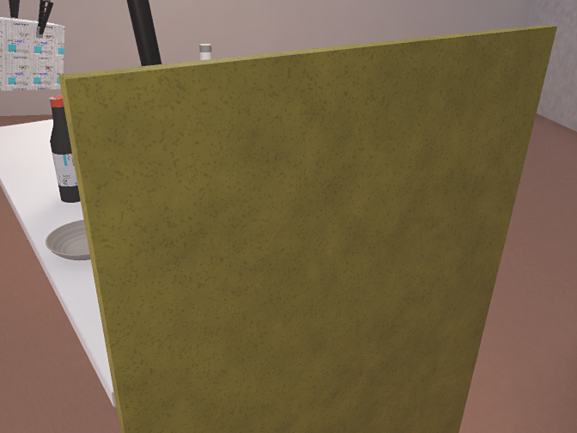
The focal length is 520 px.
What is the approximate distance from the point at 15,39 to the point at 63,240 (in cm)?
55.7

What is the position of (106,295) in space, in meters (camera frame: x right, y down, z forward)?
(-0.181, 0.078, 0.513)

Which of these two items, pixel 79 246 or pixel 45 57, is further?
pixel 45 57

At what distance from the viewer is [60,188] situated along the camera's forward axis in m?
1.152

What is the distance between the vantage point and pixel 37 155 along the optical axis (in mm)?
1422

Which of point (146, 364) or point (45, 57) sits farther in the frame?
point (45, 57)

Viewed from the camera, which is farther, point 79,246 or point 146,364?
point 79,246

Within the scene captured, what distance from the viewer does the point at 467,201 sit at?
2.732 ft

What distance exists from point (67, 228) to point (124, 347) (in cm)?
53.1

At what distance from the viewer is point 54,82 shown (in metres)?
1.356

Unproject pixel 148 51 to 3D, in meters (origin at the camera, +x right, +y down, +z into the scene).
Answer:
(-0.343, -0.404, 1.261)

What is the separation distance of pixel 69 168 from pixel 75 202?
0.266 feet

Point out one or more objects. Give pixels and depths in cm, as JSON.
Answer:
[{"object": "box", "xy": [20, 54], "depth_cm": 123.4}, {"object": "bottle", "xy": [63, 153], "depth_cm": 110.9}]

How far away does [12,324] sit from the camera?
180.3 centimetres

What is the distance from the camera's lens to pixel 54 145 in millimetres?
1103

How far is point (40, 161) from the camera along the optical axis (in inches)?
54.64

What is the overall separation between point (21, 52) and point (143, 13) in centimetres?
31.3

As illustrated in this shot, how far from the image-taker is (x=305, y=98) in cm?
56.4
